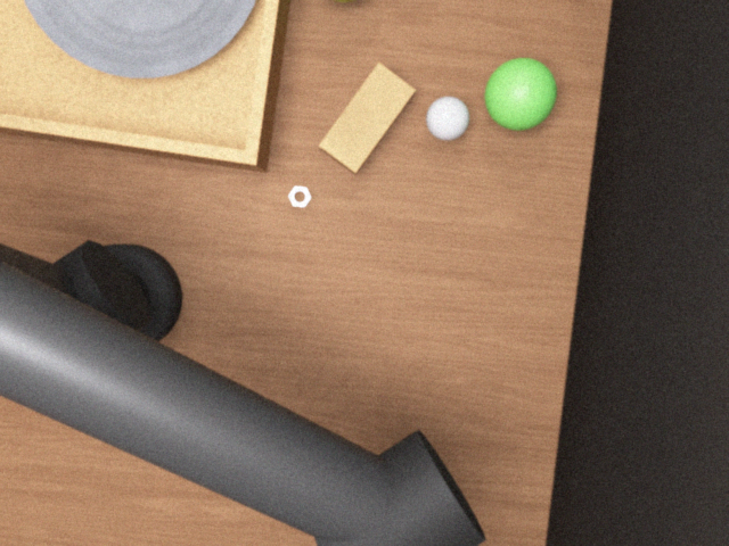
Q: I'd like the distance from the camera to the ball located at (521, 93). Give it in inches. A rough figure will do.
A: 23 inches
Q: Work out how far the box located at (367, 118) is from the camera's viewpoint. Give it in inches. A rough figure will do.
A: 24 inches
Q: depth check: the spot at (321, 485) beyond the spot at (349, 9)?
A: No
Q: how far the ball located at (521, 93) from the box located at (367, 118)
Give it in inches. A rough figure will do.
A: 6 inches
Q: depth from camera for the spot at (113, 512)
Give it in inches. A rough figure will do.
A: 26 inches
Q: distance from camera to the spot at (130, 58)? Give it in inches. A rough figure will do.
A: 24 inches
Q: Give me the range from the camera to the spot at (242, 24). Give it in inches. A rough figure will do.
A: 24 inches
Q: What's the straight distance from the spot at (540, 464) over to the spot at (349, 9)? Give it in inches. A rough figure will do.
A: 20 inches
